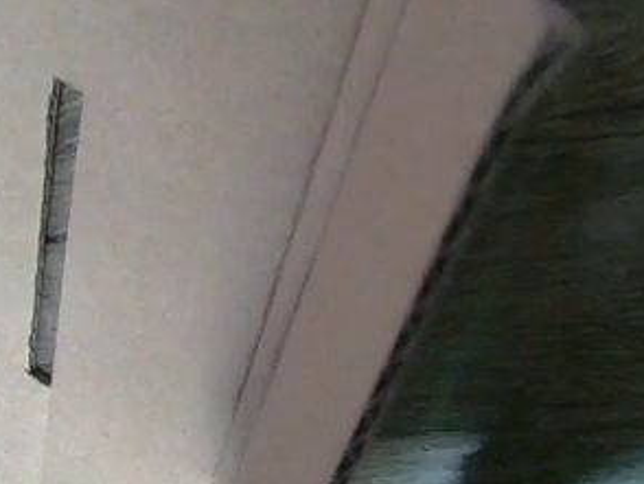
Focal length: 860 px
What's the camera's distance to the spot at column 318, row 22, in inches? From the lens, the spot at column 318, row 22 is about 3.1 inches away.
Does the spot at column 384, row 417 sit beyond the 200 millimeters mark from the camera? No
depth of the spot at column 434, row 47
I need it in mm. The spot at column 434, row 47 sits 68 millimeters from the camera.
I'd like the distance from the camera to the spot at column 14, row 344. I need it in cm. The z-distance from the camera to the spot at column 14, row 344 is 12.4 centimeters.
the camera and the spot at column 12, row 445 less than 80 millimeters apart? No
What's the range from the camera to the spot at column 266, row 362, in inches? The range from the camera to the spot at column 266, row 362 is 3.9 inches.
